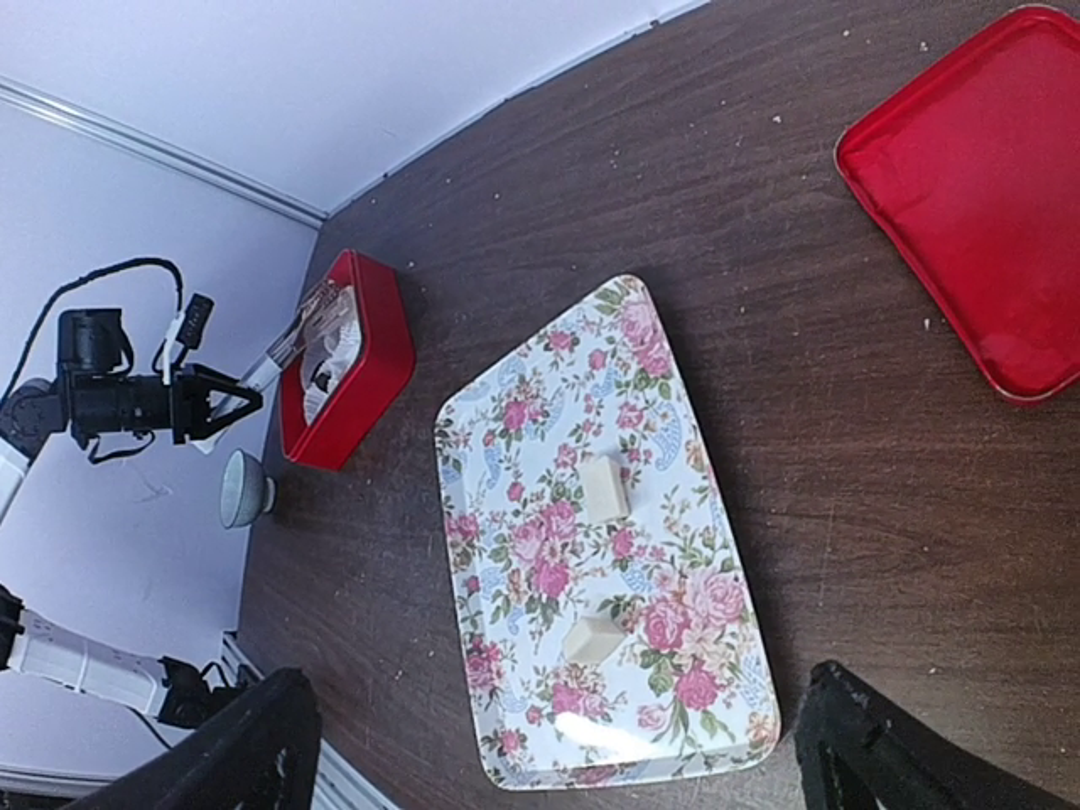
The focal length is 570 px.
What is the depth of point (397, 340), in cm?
53.6
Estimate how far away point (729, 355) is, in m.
0.31
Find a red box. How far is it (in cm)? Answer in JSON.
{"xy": [380, 372], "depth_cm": 51.9}
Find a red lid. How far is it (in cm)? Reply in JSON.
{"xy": [962, 164], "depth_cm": 22.9}
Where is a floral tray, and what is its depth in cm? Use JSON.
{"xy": [680, 704], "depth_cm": 26.8}
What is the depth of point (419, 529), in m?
0.47
